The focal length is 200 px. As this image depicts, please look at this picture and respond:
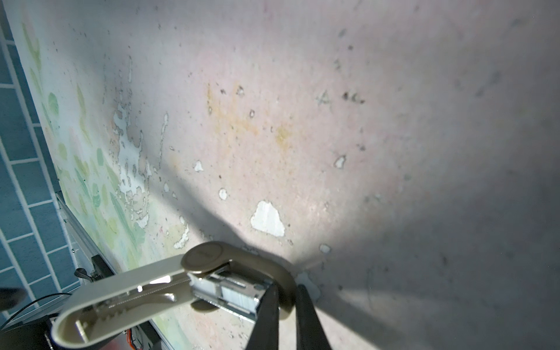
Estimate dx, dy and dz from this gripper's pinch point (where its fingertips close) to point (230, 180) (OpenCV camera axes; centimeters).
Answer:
(-2.8, -5.1, 1.2)

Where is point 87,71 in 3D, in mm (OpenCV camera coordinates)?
(-169, -90, 169)

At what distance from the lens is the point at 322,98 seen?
0.225ft

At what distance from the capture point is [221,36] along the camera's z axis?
0.085 m

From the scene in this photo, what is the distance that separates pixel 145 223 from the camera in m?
0.189

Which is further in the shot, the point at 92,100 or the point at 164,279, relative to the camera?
the point at 92,100

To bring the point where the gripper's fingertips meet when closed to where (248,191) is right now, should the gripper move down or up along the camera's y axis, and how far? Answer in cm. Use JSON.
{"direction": "up", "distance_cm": 4.6}

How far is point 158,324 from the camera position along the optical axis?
25.8 cm

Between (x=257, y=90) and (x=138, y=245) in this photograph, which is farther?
(x=138, y=245)

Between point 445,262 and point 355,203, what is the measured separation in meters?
0.031

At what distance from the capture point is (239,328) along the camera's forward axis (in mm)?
143

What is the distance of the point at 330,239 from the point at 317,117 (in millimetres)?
46

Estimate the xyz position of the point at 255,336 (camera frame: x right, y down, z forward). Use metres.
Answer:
(-0.010, 0.047, 0.065)

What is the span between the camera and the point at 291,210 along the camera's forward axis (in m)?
0.089

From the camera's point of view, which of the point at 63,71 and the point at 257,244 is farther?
the point at 63,71

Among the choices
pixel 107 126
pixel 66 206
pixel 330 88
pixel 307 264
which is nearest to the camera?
pixel 330 88

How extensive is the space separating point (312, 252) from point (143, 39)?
0.481 ft

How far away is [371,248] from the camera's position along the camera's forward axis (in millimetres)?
73

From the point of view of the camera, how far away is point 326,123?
0.230ft

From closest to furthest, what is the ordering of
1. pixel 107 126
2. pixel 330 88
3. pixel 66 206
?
pixel 330 88
pixel 107 126
pixel 66 206

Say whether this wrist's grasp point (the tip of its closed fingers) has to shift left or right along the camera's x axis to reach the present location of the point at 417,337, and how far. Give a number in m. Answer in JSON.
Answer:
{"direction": "right", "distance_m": 0.050}

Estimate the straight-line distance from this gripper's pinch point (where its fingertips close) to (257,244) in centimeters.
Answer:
2.7

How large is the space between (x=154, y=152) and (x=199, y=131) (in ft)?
0.194

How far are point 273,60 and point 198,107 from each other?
0.169ft

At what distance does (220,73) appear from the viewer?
0.091 meters

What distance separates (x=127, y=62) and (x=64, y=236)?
576 millimetres

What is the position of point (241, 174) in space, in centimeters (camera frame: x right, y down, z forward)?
(-2.2, -0.4, 10.0)
